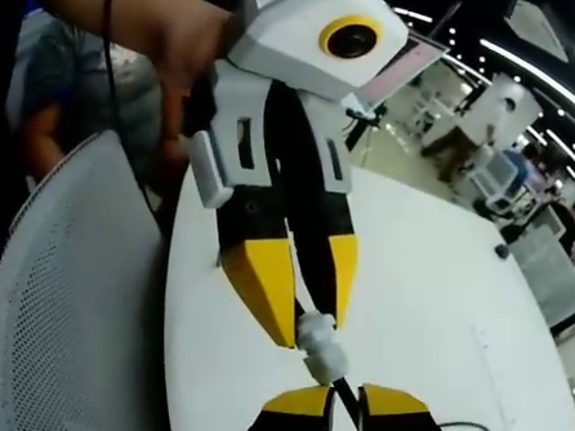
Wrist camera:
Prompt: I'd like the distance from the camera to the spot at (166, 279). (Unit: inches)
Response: Depth: 12.2 inches.

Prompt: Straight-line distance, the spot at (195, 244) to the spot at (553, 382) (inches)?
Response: approx 41.9 inches

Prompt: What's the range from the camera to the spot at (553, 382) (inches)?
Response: It's 16.4 inches away.

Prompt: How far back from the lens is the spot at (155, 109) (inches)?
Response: Around 25.5 inches.

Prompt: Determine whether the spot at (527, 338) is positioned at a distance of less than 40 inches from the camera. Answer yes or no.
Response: yes

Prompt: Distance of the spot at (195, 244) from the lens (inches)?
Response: Maybe 14.1 inches.

